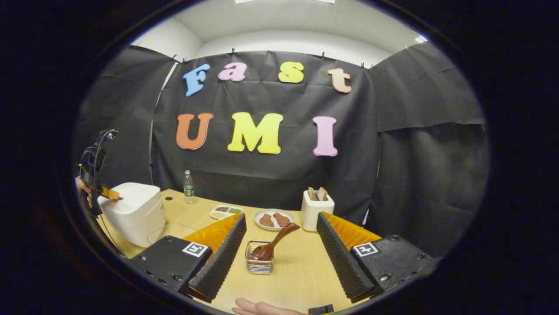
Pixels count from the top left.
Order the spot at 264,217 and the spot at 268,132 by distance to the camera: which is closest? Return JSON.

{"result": "spot at 264,217"}

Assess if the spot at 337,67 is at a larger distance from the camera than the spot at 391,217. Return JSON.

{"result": true}

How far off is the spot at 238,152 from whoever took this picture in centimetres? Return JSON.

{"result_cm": 90.6}

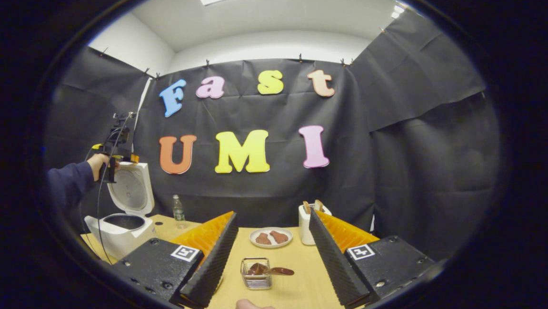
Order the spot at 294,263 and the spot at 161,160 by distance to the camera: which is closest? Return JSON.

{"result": "spot at 294,263"}

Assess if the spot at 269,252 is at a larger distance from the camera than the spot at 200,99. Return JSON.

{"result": false}

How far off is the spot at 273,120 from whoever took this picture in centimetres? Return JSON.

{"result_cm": 103.0}

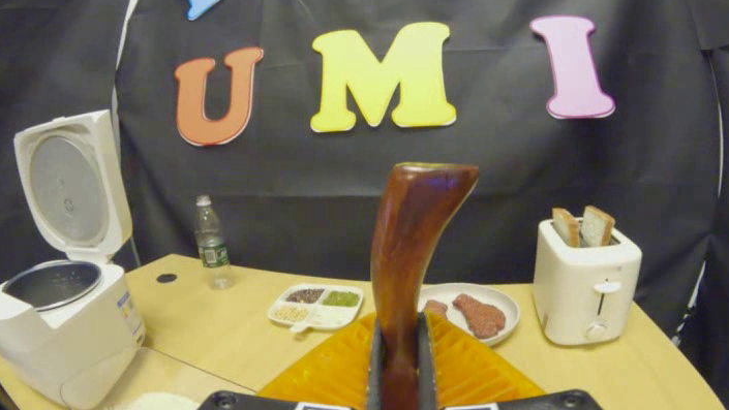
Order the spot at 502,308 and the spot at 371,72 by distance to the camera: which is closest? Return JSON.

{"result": "spot at 502,308"}

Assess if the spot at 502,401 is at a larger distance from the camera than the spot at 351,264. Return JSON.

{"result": false}

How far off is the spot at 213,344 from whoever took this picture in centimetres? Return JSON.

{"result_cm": 46.7}

